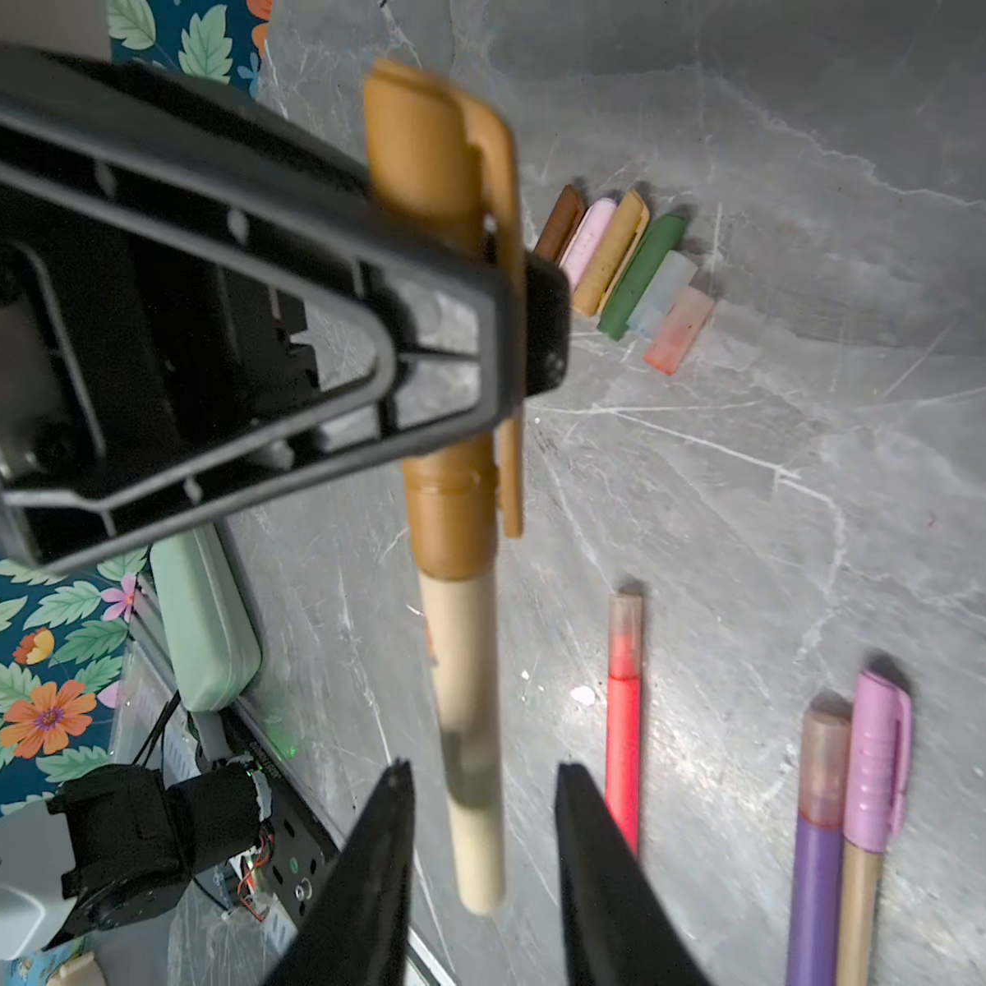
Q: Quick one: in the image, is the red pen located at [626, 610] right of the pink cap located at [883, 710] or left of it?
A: left
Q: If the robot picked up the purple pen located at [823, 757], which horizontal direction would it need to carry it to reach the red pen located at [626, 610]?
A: left
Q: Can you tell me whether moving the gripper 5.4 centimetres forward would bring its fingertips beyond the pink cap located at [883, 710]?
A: no
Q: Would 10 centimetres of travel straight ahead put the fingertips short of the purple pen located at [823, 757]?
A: no
